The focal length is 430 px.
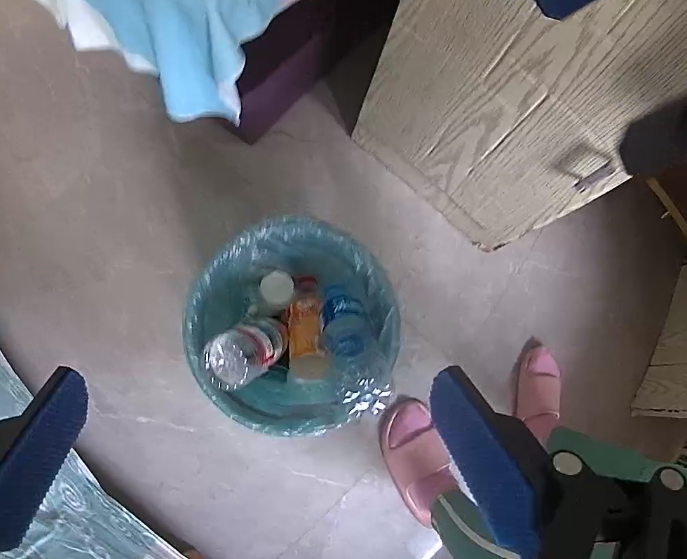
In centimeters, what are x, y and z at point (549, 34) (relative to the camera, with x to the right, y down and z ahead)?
(22.1, -23.8, 35.1)

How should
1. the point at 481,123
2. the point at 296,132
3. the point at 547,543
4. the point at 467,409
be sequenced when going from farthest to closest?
1. the point at 296,132
2. the point at 481,123
3. the point at 467,409
4. the point at 547,543

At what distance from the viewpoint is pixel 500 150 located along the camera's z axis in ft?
1.82

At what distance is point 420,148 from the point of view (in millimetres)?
683

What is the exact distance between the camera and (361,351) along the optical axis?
549 mm

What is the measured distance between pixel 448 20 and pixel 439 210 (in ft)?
1.41

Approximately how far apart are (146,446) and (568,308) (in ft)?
2.87

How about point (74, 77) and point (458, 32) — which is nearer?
point (458, 32)

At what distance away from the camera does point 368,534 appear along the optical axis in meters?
0.70

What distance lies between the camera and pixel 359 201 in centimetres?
80.1

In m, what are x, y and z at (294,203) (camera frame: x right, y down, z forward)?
(-0.088, -0.140, 0.779)

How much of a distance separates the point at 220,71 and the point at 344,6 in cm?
35.1

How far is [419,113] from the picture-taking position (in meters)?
0.61

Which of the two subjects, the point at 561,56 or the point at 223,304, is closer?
the point at 561,56

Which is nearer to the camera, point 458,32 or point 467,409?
point 467,409

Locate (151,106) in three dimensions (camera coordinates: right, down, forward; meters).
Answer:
(-0.379, -0.352, 0.763)

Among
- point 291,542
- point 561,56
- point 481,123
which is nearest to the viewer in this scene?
point 561,56

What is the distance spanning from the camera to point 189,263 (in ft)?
2.39

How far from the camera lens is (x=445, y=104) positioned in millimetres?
552

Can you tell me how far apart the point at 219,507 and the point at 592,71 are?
831mm

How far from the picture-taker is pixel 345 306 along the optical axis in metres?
0.60

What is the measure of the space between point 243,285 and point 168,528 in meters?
0.48

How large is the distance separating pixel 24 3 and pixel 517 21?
1208mm
